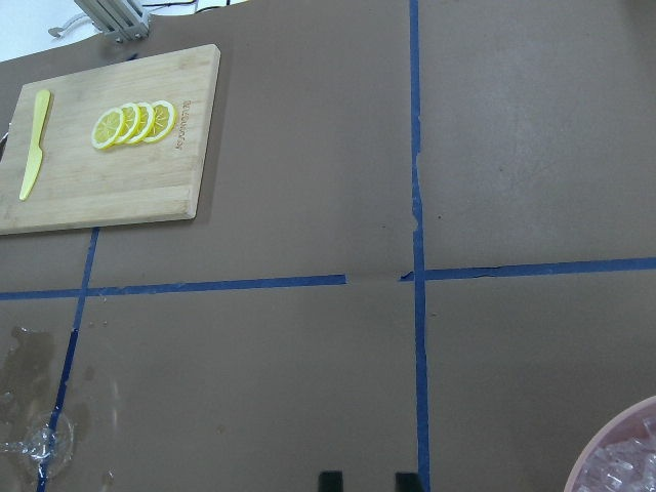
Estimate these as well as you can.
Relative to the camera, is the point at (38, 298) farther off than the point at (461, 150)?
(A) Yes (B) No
(A)
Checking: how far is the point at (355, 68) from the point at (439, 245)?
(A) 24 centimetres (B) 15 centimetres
(A)
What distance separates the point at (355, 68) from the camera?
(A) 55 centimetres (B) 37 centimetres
(A)
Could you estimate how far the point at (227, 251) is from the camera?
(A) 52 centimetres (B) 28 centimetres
(A)
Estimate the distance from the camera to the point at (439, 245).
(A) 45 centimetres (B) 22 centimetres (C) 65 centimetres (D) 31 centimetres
(A)
